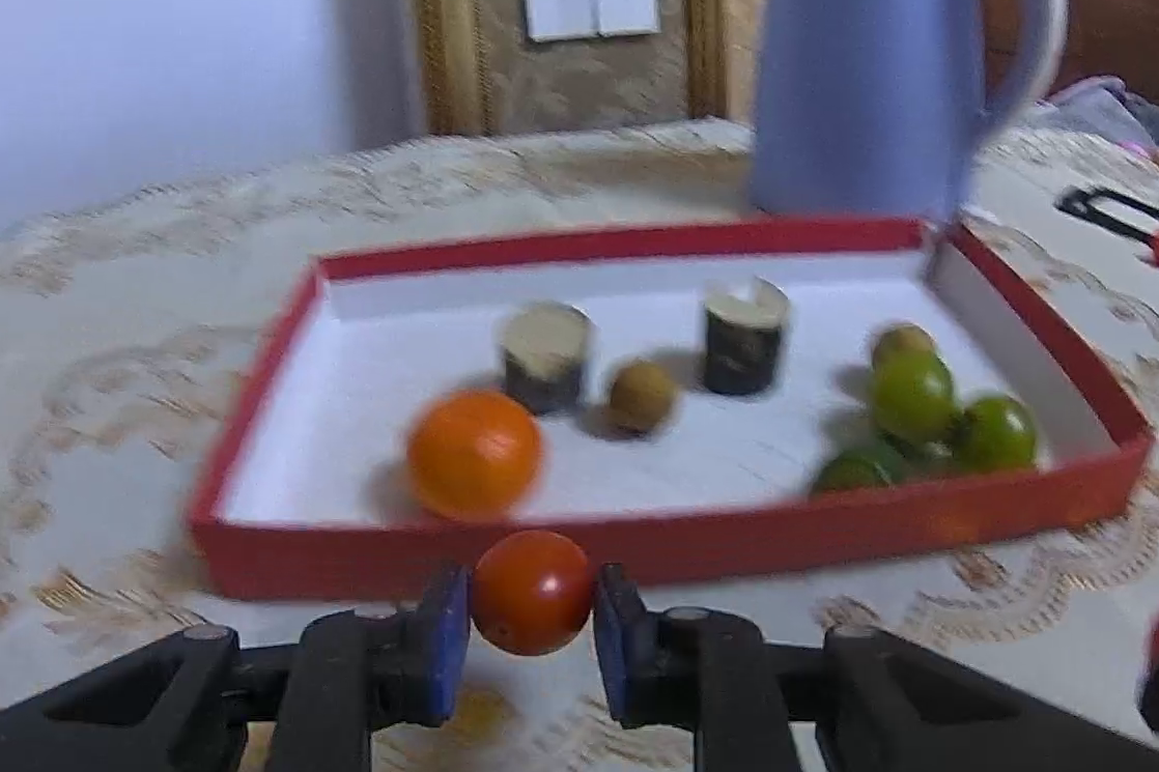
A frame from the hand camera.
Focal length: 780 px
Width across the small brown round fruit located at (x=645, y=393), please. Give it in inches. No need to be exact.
Close to 1 inch.
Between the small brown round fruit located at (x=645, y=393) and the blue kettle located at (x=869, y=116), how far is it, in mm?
Roughly 255 millimeters.
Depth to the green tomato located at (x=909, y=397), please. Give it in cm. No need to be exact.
Depth: 25 centimeters.
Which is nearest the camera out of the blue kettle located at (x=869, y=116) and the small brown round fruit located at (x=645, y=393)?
The small brown round fruit, it seems.
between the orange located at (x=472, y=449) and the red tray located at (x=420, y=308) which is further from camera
The red tray is the farther one.
